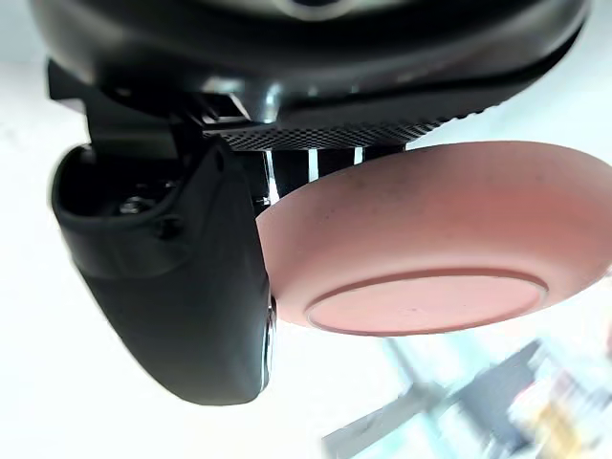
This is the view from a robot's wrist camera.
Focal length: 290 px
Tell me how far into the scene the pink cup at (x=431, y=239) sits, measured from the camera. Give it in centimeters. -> About 7.0 cm.
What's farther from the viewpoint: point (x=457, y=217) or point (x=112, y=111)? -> Point (x=457, y=217) lies farther out.
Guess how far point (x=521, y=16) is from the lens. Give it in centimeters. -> It's roughly 4.2 cm from the lens.
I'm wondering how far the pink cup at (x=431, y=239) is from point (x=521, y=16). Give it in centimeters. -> It's about 4.4 cm.
